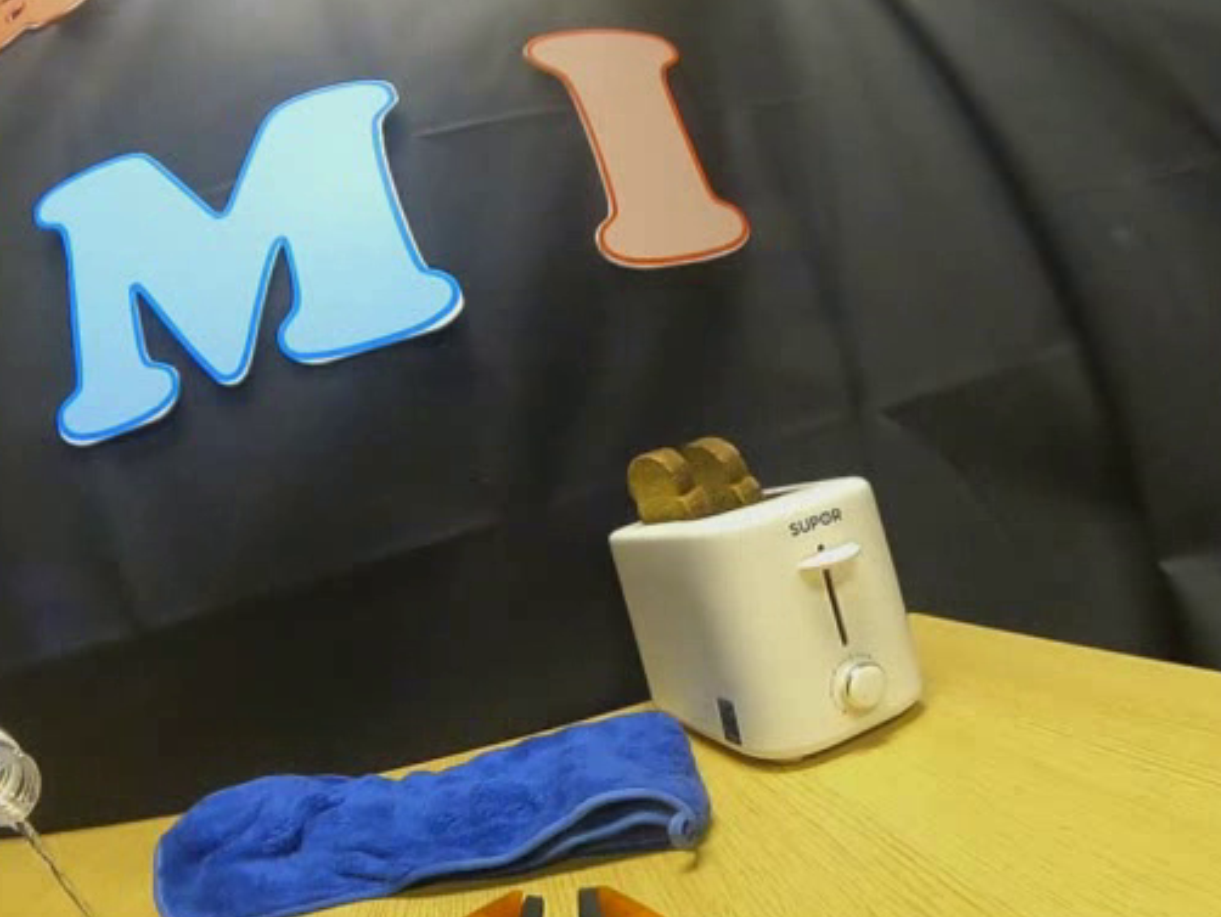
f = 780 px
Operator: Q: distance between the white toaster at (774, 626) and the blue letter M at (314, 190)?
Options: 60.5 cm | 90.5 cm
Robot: 60.5 cm
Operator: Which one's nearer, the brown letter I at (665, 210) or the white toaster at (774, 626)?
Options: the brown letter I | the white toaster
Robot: the white toaster
